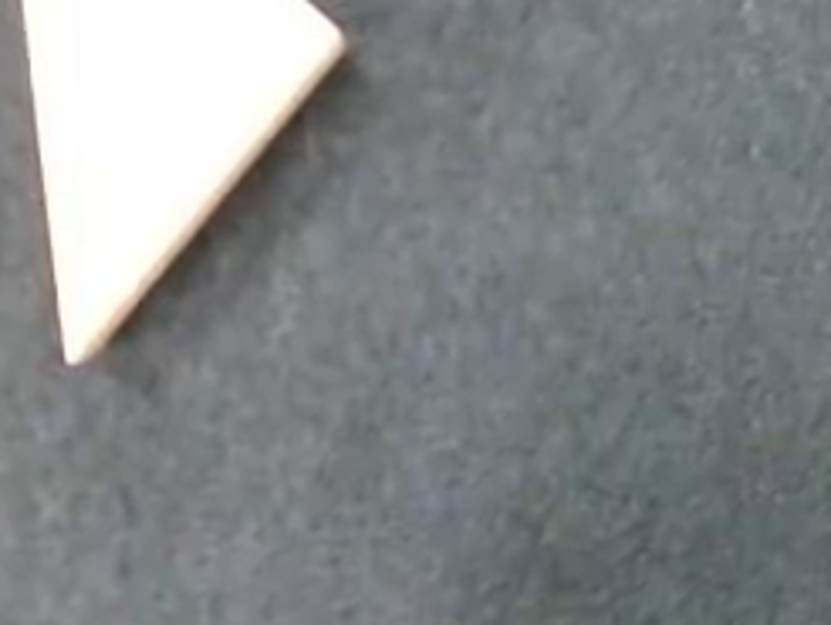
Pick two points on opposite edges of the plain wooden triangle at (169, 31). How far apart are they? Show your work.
True size ~ 2.3 cm
Endpoints: (29, 48), (320, 13)
Size in the image = sqrt((320 - 29)**2 + (48 - 13)**2) = 293 px
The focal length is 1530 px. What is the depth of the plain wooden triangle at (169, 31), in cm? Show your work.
Distance = focal length * true size / size in the image = 1530 * 2.3 / 293 = 12.0 cm
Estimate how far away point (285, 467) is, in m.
0.134
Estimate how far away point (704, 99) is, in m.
0.131
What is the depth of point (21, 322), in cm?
13.2
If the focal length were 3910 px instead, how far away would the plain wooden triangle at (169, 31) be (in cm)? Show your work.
Distance = focal length * true size / size in the image = 3910 * 2.3 / 293 = 30.7 cm
